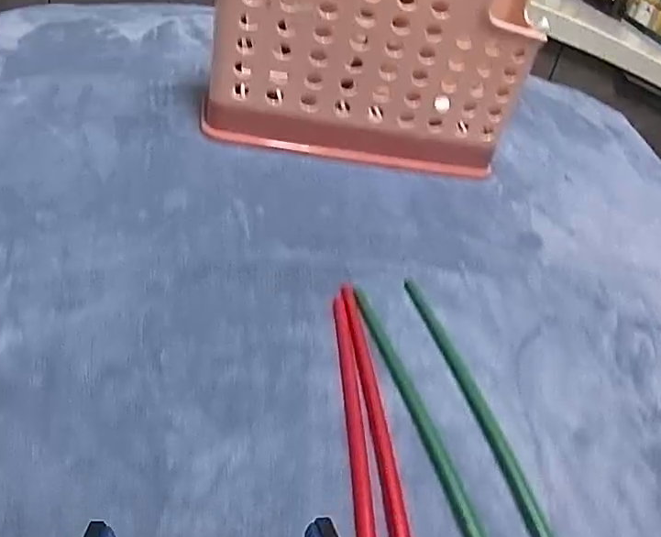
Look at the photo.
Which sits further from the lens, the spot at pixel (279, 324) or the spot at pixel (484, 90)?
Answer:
the spot at pixel (484, 90)
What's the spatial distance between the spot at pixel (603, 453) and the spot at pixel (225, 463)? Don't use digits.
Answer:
seventeen centimetres
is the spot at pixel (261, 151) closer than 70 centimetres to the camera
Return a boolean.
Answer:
true
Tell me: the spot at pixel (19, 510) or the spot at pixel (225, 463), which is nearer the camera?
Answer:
the spot at pixel (19, 510)
